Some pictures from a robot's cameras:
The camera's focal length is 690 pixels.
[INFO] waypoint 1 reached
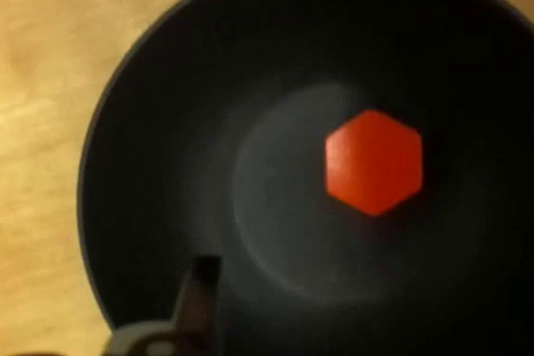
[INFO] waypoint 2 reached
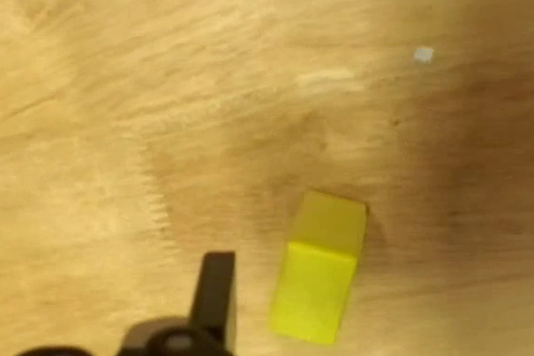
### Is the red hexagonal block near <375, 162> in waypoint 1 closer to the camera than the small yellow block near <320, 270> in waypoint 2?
no

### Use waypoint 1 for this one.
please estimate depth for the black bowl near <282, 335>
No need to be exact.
29cm

